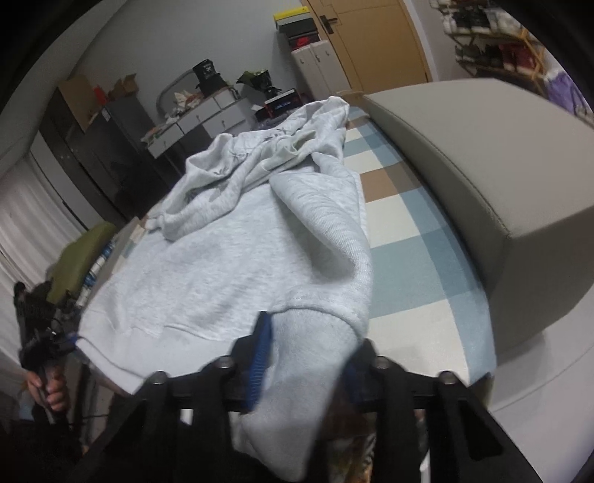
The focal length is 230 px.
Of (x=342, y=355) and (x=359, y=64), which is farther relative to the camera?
(x=359, y=64)

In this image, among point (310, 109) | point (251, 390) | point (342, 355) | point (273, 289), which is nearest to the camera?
point (251, 390)

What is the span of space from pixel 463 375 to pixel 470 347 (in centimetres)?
1.6

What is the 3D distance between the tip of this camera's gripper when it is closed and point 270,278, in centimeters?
6.1

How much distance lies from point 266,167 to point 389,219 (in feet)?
0.589

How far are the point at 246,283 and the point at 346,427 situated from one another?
13.2 centimetres

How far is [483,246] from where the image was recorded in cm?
10.6

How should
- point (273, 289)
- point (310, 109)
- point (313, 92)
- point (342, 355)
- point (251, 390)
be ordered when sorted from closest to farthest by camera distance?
point (251, 390) → point (342, 355) → point (273, 289) → point (310, 109) → point (313, 92)

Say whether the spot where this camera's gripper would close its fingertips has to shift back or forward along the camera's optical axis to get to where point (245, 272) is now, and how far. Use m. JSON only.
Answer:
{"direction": "forward", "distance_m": 0.061}

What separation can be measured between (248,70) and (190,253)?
2078 millimetres

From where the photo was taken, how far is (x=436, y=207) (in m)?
0.170

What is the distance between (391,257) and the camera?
0.162m

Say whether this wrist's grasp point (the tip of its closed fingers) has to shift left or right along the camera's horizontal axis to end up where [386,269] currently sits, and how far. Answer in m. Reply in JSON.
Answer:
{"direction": "right", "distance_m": 0.058}

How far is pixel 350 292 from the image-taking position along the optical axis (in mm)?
117

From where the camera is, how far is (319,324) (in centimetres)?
10.5

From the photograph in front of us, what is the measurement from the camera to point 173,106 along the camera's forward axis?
1606 millimetres

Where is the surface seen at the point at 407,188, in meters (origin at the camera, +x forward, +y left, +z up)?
(0.204, -0.101, 0.067)

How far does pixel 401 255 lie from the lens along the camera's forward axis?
15.9 cm

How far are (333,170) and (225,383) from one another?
22.1 centimetres

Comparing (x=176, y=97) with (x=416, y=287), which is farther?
(x=176, y=97)

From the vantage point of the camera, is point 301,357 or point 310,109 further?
point 310,109

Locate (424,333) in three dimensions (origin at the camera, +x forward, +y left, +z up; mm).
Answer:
(116, -70, -44)

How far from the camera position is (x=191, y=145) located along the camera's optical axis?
1805 millimetres

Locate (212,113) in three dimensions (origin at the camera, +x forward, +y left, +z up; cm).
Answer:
(141.8, 70.2, 110.1)

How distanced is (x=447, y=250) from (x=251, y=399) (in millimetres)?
151

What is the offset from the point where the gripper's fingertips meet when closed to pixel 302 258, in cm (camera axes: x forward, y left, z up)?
(5.1, 0.2, 3.5)

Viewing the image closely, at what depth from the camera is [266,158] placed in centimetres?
29.2
